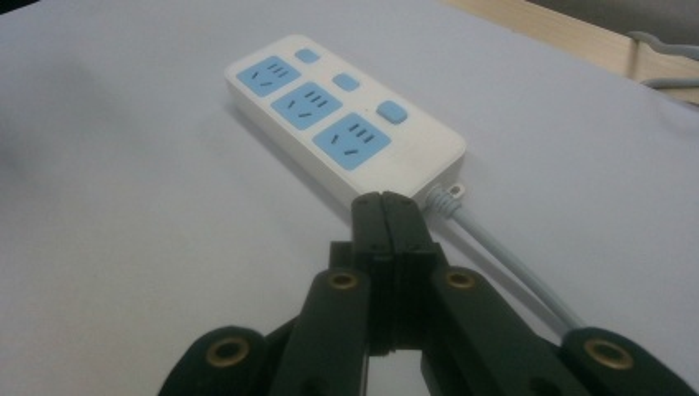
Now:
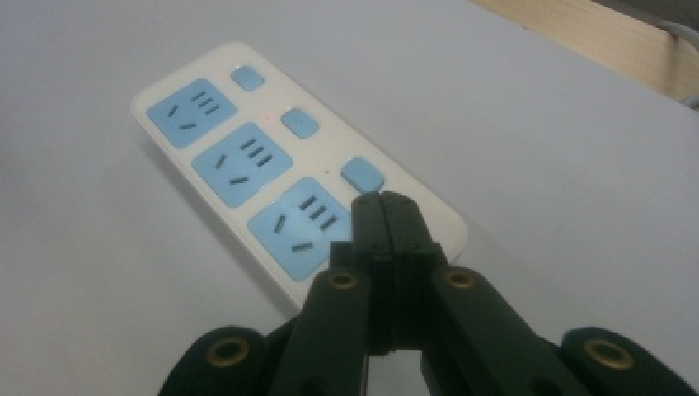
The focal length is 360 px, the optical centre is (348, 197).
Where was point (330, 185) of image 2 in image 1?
[369, 117]
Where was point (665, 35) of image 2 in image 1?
[628, 40]
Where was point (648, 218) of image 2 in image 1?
[605, 154]
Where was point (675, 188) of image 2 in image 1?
[626, 135]
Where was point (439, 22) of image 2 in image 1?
[446, 27]
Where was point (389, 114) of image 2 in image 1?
[409, 87]
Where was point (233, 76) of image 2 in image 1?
[296, 54]
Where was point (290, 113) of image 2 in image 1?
[339, 76]
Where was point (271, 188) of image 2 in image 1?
[327, 119]
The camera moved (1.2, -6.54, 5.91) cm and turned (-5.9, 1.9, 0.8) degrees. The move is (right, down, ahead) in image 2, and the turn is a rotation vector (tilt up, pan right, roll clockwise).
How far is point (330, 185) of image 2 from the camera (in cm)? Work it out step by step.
Same point in image 1: (369, 117)
Lens distortion: small
Without the rotation = (369, 117) rotated by (5.9, -1.9, -0.8) degrees = (356, 77)
Parallax in y = 77 − 185 = -108 px
Pixels from centre = 77 − 197 = -120 px
Depth = (focal length × move down − pixels from centre × move ahead) ÷ parallax = (360 × (-6.54) − (-120) × 5.91) ÷ (-108) = (-2354.4 − (-709.2)) ÷ (-108) = -1645.2 ÷ (-108) = 15.2 cm
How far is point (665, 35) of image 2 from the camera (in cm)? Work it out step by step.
Same point in image 1: (628, 40)
Lens distortion: small
Without the rotation = (628, 40) rotated by (5.9, -1.9, -0.8) degrees = (621, -6)
Parallax in x = 621 − 665 = -44 px
Pixels from centre = 621 − 348 = 273 px
Depth = (focal length × move right − pixels from centre × move ahead) ÷ parallax = (360 × 1.2 − 273 × 5.91) ÷ (-44) = (432 − 1613.43) ÷ (-44) = -1181.43 ÷ (-44) = 26.9 cm
